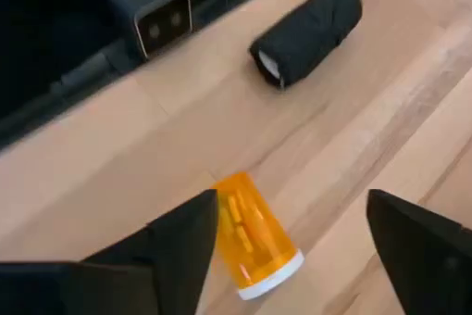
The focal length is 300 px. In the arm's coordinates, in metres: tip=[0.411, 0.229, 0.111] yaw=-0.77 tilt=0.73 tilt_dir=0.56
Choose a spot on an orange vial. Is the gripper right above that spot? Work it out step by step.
Orange vial: pixel (254, 230)
Where the gripper would land: (254, 221)
Offset right in the image ≈ -0.001 m
Offset up in the image ≈ -0.005 m
Image right, in the arm's axes = (cos(yaw), sin(yaw)) = (cos(-0.77), sin(-0.77)) = (0.718, -0.696)
Image up, in the arm's axes = (-sin(yaw), cos(yaw)) = (0.696, 0.718)
Move = offset right × image right + offset up × image up = -0.001 × (0.718, -0.696) + (-0.005) × (0.696, 0.718) = (-0.004, -0.003) m
Goal = tip + move = (0.411, 0.229) + (-0.004, -0.003) = (0.407, 0.226) m
Distance to move = √((-0.004)² + (-0.003)²) = 0.005 m
Lined up (within 0.02 m)? 0.005 < 0.02, so yes
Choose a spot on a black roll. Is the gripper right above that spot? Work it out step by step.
Black roll: pixel (307, 32)
Where the gripper would land: (254, 221)
Offset right in the image ≈ 0.040 m
Offset up in the image ≈ 0.144 m
Image right, in the arm's axes = (cos(yaw), sin(yaw)) = (cos(-0.77), sin(-0.77)) = (0.718, -0.696)
Image up, in the arm's axes = (-sin(yaw), cos(yaw)) = (0.696, 0.718)
Move = offset right × image right + offset up × image up = 0.040 × (0.718, -0.696) + 0.144 × (0.696, 0.718) = (0.129, 0.076) m
Goal = tip + move = (0.411, 0.229) + (0.129, 0.076) = (0.540, 0.305) m
Distance to move = √(0.129² + 0.076²) = 0.150 m
Lined up (within 0.02 m)? 0.150 ≥ 0.02, so no
